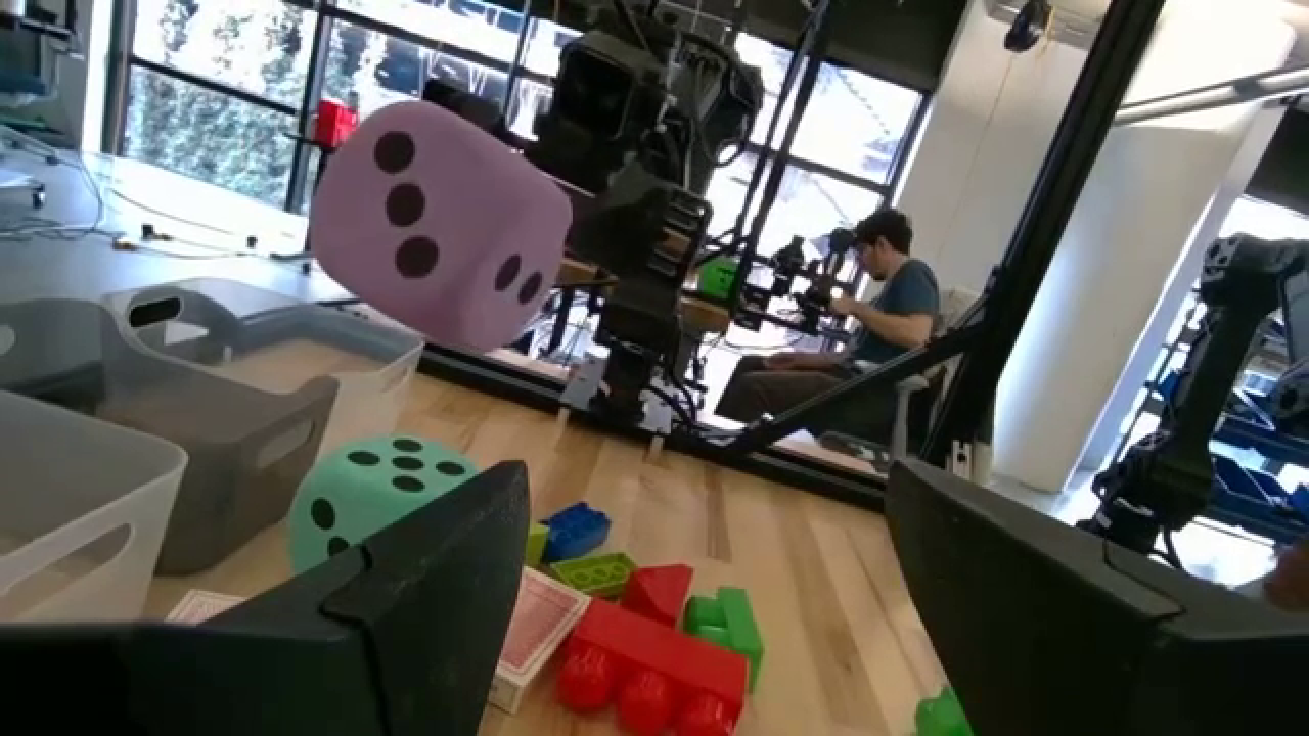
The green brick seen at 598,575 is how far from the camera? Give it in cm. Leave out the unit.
43.0

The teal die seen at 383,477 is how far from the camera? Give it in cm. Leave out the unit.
34.5

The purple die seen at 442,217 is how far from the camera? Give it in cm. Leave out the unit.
26.4

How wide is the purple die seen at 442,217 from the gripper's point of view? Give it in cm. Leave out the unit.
10.1

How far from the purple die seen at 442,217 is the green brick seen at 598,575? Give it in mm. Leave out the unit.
259

